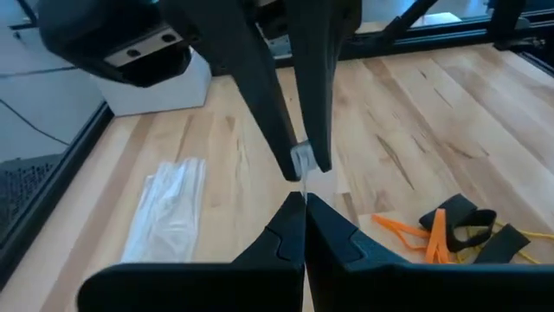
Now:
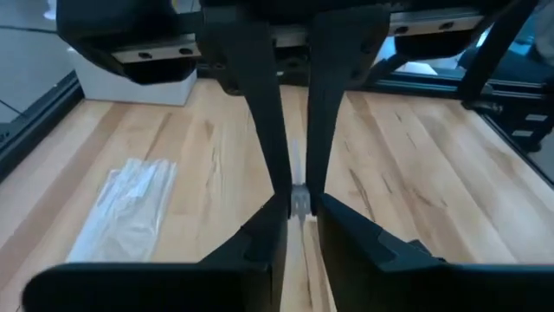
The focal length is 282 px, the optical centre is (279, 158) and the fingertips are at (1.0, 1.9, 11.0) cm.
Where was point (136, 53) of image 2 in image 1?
[124, 52]
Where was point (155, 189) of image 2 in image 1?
[188, 187]
